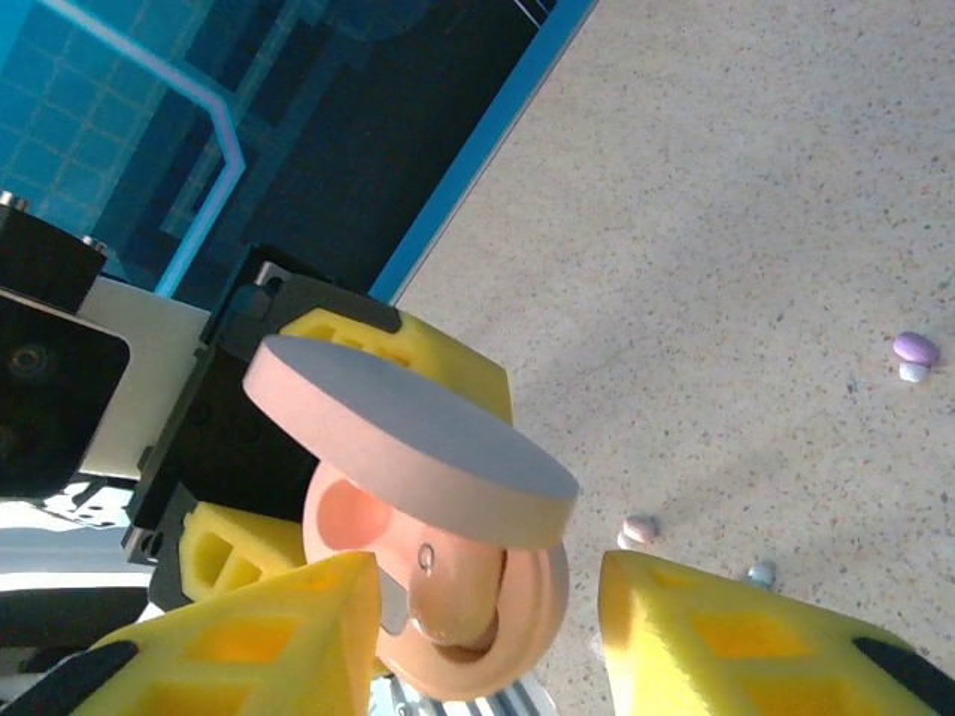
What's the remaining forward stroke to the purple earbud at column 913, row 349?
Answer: 214 mm
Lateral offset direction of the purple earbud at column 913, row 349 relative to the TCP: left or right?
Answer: right
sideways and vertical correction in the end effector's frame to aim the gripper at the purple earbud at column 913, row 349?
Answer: right 230 mm, down 58 mm
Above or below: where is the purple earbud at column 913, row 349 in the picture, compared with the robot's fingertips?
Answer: above
